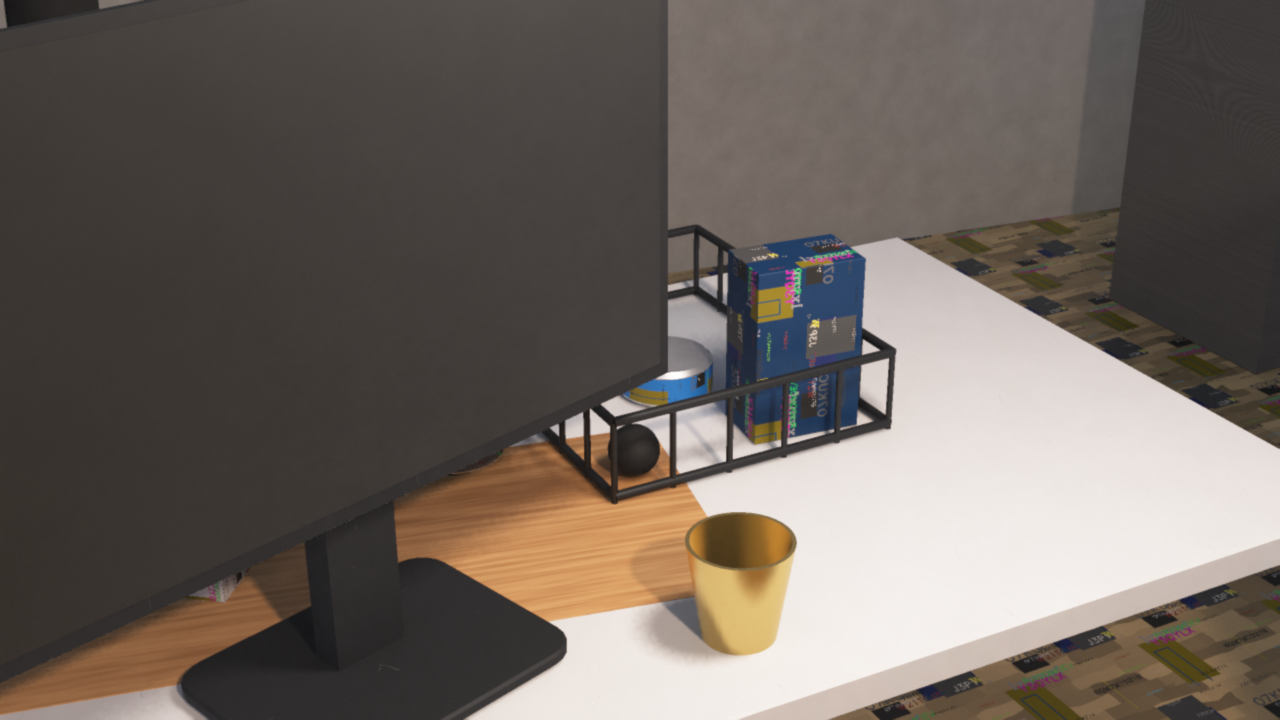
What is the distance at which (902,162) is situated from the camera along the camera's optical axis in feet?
13.45

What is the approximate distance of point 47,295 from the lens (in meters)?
0.87

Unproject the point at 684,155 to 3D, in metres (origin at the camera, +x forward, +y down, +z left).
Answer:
(3.889, -0.471, -0.102)

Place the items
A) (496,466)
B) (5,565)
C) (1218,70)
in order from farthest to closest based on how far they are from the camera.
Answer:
(1218,70), (496,466), (5,565)

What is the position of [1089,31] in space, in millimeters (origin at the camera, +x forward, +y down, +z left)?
(4130, -804, -1100)

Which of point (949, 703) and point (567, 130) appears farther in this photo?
point (949, 703)

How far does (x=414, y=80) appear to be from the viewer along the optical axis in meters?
1.00

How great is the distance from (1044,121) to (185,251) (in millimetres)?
3540

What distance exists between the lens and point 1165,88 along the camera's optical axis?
11.626ft

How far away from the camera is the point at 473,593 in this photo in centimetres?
120.4

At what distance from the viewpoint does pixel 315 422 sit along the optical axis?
1.03 metres

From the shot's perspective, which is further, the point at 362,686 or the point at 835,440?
the point at 835,440

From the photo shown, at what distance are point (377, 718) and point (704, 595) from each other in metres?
0.23

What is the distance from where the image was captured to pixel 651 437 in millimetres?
1360

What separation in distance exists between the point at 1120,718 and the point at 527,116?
1.72 meters

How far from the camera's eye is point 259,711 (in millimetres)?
1083

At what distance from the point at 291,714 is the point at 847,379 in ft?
1.88
